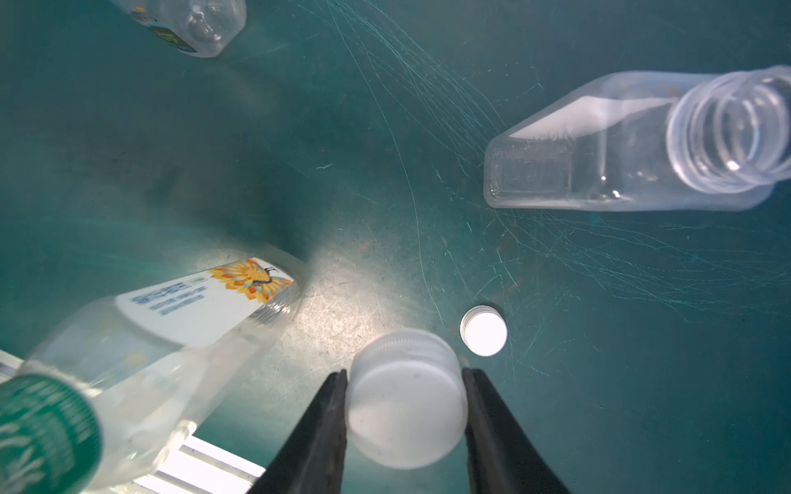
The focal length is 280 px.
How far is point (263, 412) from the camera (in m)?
0.252
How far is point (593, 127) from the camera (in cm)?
13.2
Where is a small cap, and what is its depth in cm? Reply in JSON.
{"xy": [483, 330], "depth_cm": 25.3}
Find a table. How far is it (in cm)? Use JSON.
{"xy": [299, 149], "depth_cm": 24.0}
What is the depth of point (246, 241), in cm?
24.1
